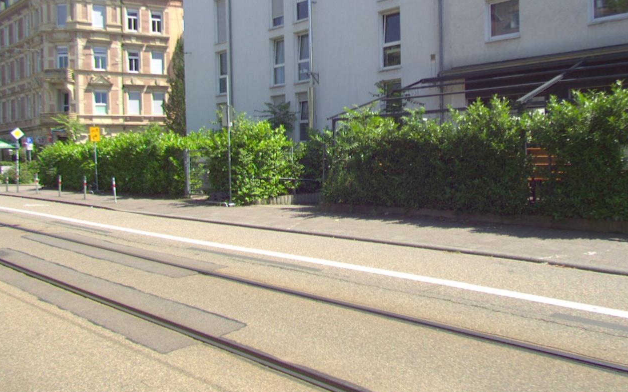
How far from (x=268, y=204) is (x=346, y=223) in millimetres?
5420

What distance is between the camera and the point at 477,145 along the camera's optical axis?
415 inches

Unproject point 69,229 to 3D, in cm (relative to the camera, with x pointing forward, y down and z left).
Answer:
(1166, 73, 558)

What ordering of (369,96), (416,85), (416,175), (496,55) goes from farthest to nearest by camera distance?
(369,96), (416,85), (496,55), (416,175)

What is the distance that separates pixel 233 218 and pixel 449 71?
9.07m

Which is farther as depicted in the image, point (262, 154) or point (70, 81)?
point (70, 81)

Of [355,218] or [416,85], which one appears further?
[416,85]

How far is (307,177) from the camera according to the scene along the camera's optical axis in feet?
60.3

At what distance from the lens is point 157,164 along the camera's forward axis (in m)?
19.5

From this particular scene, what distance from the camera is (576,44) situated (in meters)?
14.4

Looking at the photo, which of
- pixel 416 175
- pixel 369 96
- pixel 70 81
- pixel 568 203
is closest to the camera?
pixel 568 203

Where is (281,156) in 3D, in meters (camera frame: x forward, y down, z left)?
(17.49, -1.38, 1.12)

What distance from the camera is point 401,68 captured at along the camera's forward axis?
60.5 ft

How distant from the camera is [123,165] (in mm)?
20994

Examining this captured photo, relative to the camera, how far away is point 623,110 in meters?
8.66

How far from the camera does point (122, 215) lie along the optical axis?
636 inches

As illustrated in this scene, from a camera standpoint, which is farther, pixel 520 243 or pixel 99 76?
pixel 99 76

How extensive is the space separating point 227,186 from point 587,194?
1100cm

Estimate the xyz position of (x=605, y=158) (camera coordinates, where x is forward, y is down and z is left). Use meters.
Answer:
(8.74, -0.64, -5.19)

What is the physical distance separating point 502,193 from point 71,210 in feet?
47.3

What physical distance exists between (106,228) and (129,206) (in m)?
6.57

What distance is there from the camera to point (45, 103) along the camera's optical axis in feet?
138

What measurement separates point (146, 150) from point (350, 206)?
31.0 ft
